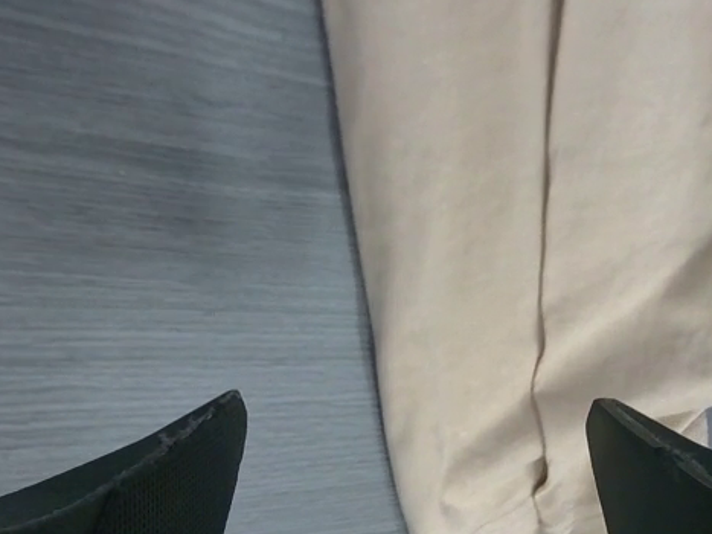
To bring the tool in line with the tan cloth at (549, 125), nudge it right.
The forward distance from the fingertips along the gripper's axis to the tan cloth is 133 millimetres.
